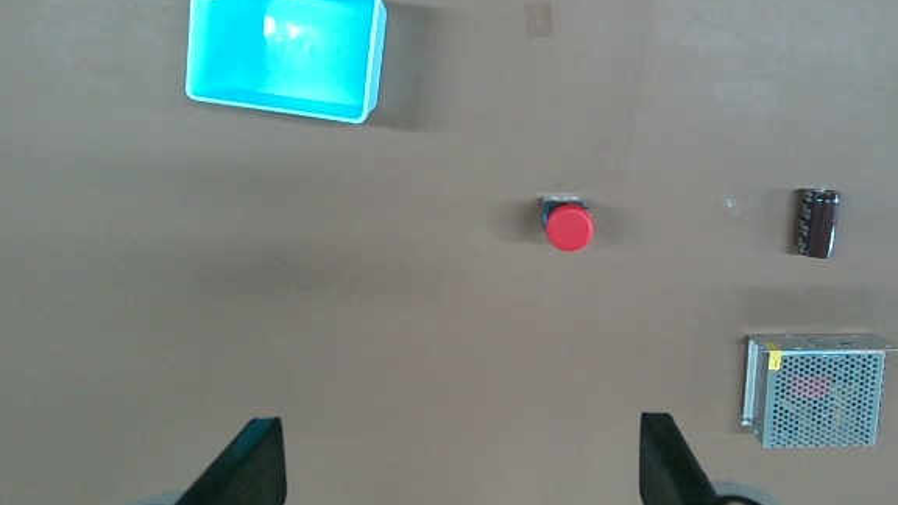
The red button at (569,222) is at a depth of 49 centimetres.
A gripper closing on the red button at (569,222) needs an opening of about 4 centimetres.
